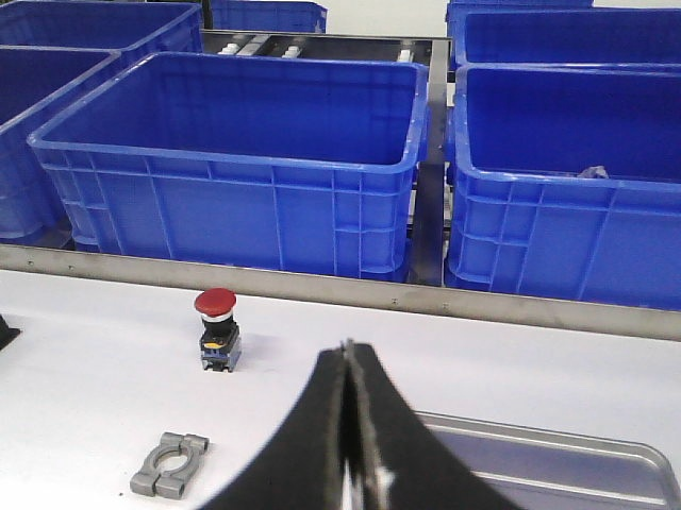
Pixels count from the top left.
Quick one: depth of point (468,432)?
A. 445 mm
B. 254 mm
A
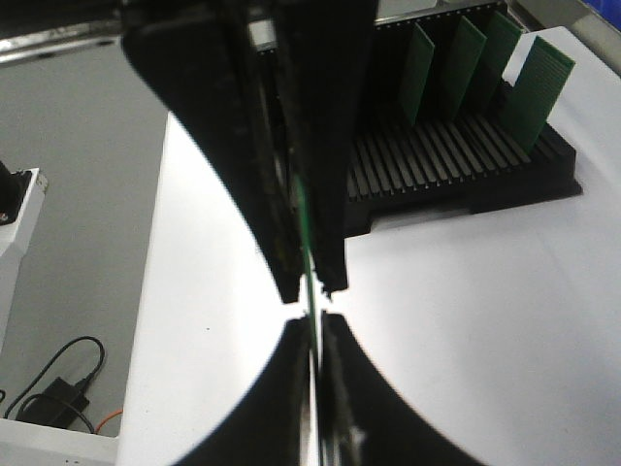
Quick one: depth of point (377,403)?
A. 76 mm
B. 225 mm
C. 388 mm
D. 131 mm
A
